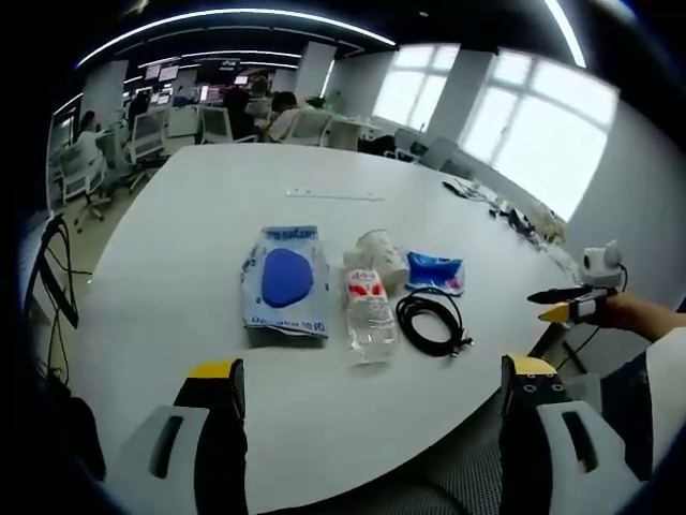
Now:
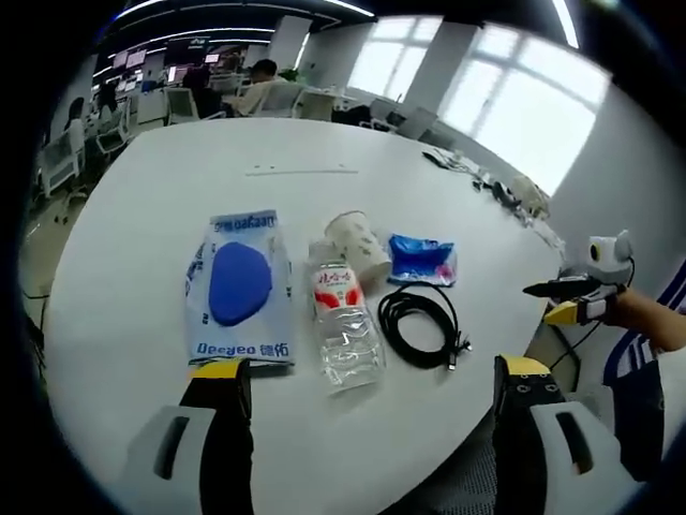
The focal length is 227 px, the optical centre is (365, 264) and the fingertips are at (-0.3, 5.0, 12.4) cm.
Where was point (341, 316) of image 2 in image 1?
[368, 304]
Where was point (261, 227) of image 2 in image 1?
[304, 238]
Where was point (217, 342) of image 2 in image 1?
[267, 317]
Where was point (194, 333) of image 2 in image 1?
[249, 308]
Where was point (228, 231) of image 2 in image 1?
[277, 239]
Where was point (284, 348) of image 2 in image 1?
[321, 325]
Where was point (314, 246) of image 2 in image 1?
[347, 255]
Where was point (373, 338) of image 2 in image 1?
[393, 326]
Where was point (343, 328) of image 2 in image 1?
[369, 315]
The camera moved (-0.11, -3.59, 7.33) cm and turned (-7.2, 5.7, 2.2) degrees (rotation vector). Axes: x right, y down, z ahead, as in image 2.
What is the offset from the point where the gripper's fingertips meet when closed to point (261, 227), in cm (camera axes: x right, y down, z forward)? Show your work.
Same point in image 1: (304, 238)
Lens distortion: too large to triangulate
Estimated depth ≈ 28.8 cm
Right of the camera ≈ -14.5 cm
Down from the camera ≈ -5.1 cm
From the fingertips = (right, down, depth) - fingertips = (-14.5, -5.1, 28.8) - (-0.3, 5.0, 12.4) = (-14.2, -10.1, 16.4) cm
Between the fingers? no
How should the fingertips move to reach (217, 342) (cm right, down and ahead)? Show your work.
Same point in image 1: (267, 317)
Lens distortion: too large to triangulate
Estimated depth ≈ 17.2 cm
Right of the camera ≈ -14.0 cm
Down from the camera ≈ 7.3 cm
From the fingertips = (right, down, depth) - fingertips = (-14.0, 7.3, 17.2) - (-0.3, 5.0, 12.4) = (-13.7, 2.3, 4.8) cm
Between the fingers? no
